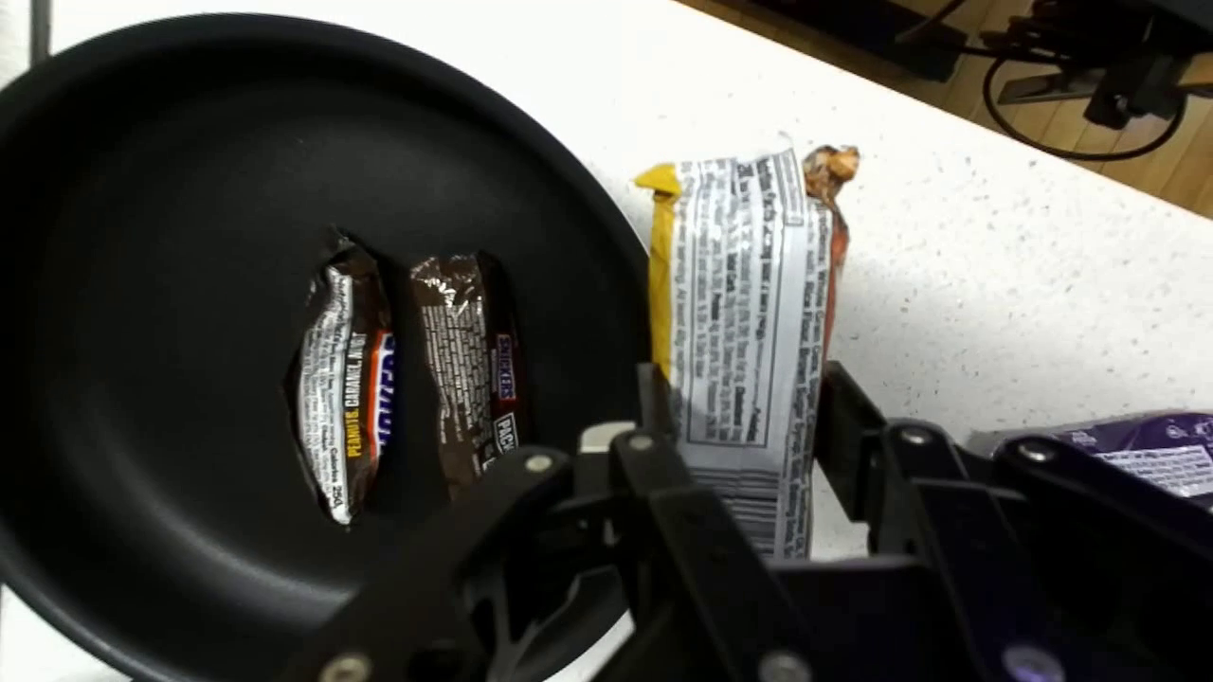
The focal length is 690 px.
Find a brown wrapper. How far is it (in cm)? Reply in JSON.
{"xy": [461, 287], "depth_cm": 26.7}
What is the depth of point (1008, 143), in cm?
27.9
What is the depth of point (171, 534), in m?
0.314
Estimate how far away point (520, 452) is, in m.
0.126
